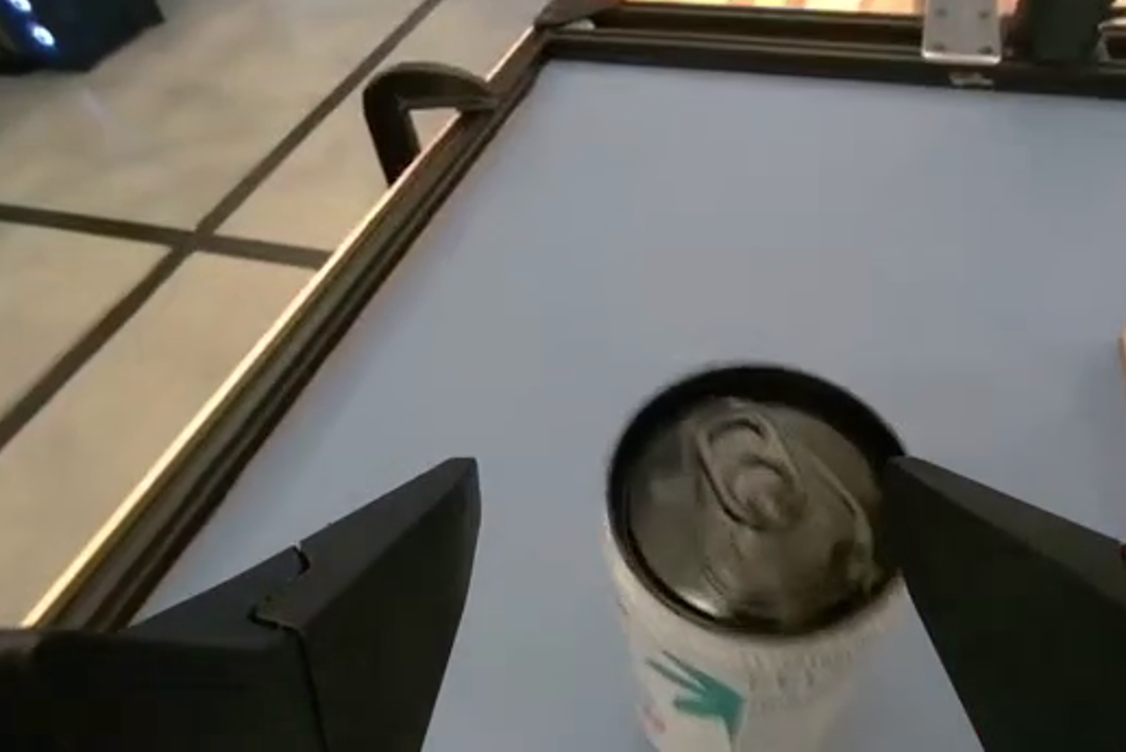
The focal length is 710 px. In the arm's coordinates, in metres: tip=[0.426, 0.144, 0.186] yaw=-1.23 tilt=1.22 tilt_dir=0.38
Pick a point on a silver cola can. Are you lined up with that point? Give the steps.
Silver cola can: at (752, 567)
Going straight down, the gripper lands at: (687, 568)
Offset right in the picture ≈ 0.011 m
Offset up in the picture ≈ -0.002 m
Picture right, in the arm's axes = (cos(yaw), sin(yaw)) = (cos(-1.23), sin(-1.23)) = (0.334, -0.942)
Picture up, in the arm's axes = (-sin(yaw), cos(yaw)) = (0.942, 0.334)
Move = offset right × picture right + offset up × picture up = 0.011 × (0.334, -0.942) + (-0.002) × (0.942, 0.334) = (0.002, -0.011) m
Target = tip + move = (0.426, 0.144) + (0.002, -0.011) = (0.428, 0.133) m
Distance to move = √(0.002² + (-0.011)²) = 0.011 m
Lined up (within 0.02 m)? 0.011 < 0.02, so yes
